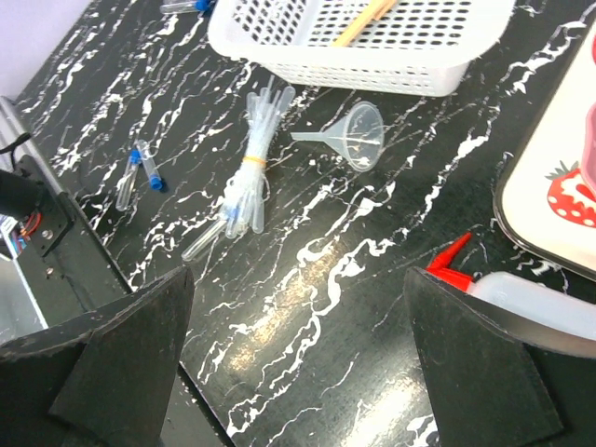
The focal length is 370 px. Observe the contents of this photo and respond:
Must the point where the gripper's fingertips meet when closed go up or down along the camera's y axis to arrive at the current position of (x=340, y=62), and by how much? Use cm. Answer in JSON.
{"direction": "up", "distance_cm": 15.0}

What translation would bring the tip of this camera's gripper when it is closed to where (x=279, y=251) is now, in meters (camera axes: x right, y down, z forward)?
(-0.021, 0.006, 0.232)

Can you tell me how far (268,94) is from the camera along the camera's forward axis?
1.308ft

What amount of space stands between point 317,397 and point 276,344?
0.203 feet

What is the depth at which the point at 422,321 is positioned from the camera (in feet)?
0.41

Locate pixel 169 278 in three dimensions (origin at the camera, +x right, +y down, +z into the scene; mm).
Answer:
(-46, 18, 126)

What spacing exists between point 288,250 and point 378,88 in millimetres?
189

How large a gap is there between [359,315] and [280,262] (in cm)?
9.8

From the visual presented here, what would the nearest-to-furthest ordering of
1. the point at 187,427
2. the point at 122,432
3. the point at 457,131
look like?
the point at 122,432, the point at 457,131, the point at 187,427

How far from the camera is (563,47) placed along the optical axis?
32.4 cm

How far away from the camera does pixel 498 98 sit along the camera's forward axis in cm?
33.5

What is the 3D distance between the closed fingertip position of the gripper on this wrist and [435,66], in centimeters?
19.7

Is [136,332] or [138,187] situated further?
[138,187]

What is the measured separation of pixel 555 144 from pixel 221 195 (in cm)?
33.4

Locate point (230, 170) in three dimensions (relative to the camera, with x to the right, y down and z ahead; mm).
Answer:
(-85, -67, 434)

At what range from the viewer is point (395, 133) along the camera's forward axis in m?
0.36

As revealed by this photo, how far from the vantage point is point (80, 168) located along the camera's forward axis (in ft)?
1.80

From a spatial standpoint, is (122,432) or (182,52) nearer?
(122,432)

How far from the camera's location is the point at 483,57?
1.151 ft

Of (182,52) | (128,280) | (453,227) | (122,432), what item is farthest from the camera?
(182,52)

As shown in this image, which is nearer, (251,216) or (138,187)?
(251,216)

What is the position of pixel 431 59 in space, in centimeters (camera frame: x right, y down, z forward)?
(9.1, -11.8, 25.5)

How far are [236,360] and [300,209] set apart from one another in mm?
168

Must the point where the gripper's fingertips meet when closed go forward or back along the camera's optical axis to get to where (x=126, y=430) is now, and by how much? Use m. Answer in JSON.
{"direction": "back", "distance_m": 0.057}

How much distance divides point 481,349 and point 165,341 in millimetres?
93

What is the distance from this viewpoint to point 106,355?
3.29 inches

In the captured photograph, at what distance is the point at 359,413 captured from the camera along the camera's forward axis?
310mm
